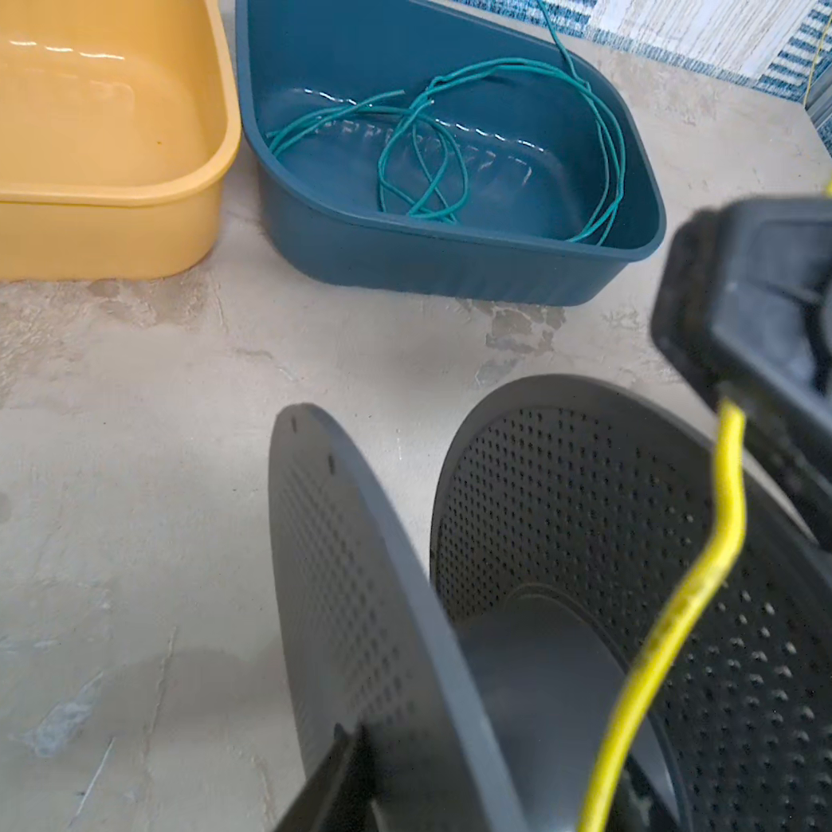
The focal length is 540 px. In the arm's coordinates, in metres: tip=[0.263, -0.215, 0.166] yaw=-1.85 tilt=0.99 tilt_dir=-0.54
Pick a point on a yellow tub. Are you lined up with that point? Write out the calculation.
Yellow tub: at (83, 107)
Spot straight below the gripper: (335, 764)
Error right in the image ≈ -0.165 m
Error up in the image ≈ 0.284 m
Image right, in the arm's axes = (cos(yaw), sin(yaw)) = (cos(-1.85), sin(-1.85)) = (-0.276, -0.961)
Image up, in the arm's axes = (-sin(yaw), cos(yaw)) = (0.961, -0.276)
Move = error right × image right + error up × image up = -0.165 × (-0.276, -0.961) + 0.284 × (0.961, -0.276) = (0.318, 0.080) m
Goal = tip + move = (0.263, -0.215) + (0.318, 0.080) = (0.581, -0.135) m
Length of the move = √(0.318² + 0.080²) = 0.328 m
Lined up (within 0.02 m)? 0.328 ≥ 0.02, so no
